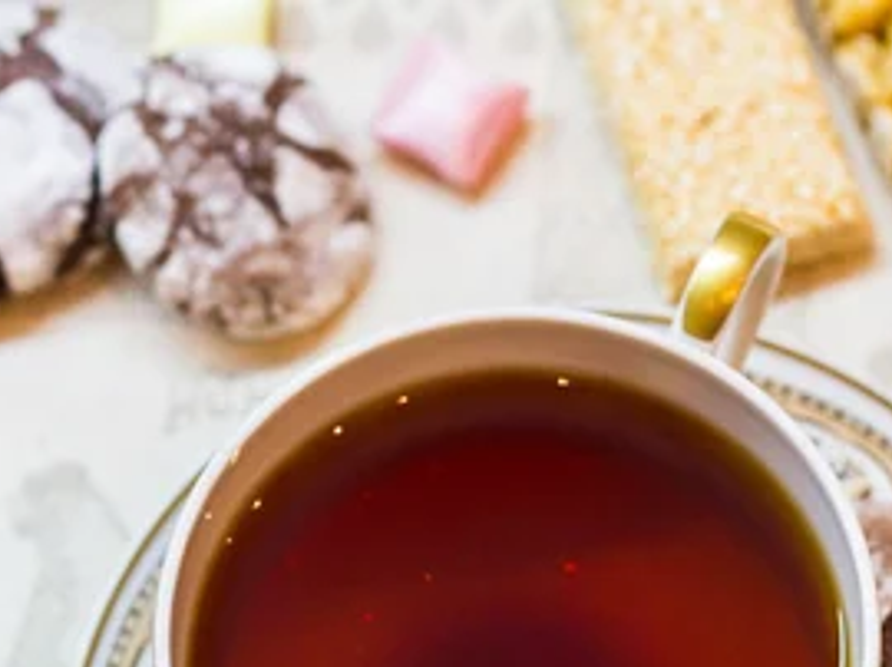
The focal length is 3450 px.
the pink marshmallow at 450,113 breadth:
21 mm.
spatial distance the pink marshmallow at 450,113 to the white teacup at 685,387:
105 mm.
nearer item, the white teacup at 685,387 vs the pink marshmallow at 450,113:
The white teacup.
